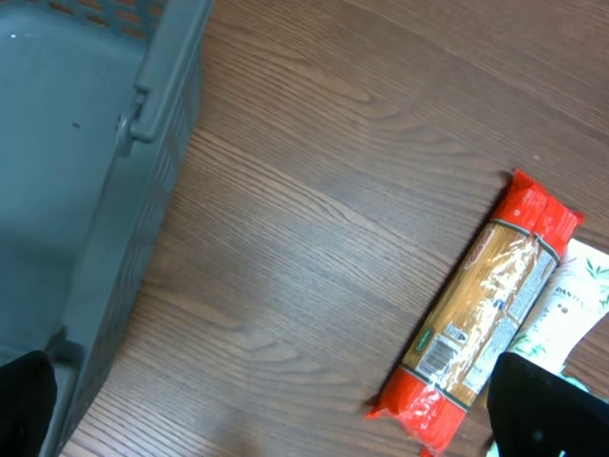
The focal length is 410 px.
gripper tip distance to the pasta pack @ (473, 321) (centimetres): 38
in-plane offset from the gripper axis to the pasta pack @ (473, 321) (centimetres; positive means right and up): [21, -19]
